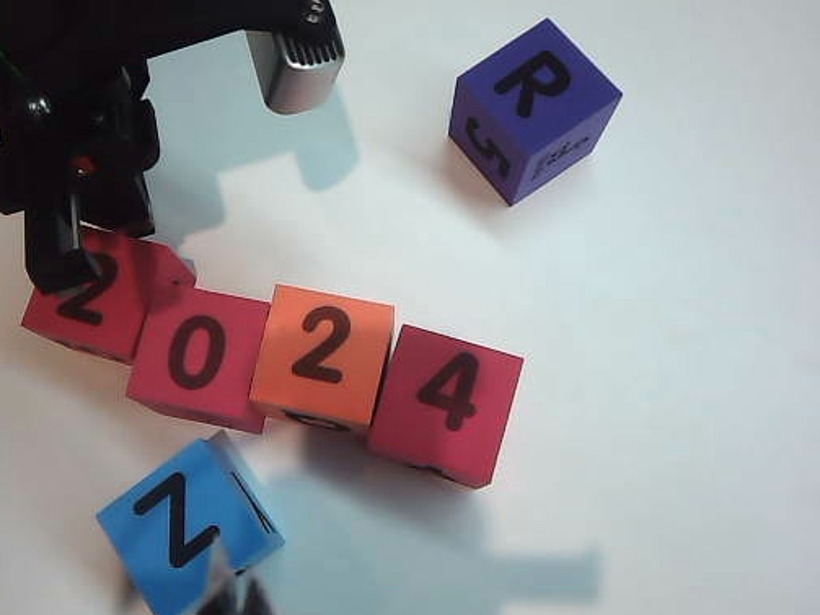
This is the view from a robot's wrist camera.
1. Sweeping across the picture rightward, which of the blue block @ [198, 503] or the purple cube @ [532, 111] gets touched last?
the purple cube
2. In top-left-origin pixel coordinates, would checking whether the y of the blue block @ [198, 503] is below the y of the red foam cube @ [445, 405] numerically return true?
no
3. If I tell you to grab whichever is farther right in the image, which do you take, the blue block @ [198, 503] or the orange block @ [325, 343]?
the orange block
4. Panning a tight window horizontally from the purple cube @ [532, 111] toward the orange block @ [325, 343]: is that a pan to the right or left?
left
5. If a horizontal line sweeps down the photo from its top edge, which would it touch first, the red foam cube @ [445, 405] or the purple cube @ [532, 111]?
the purple cube
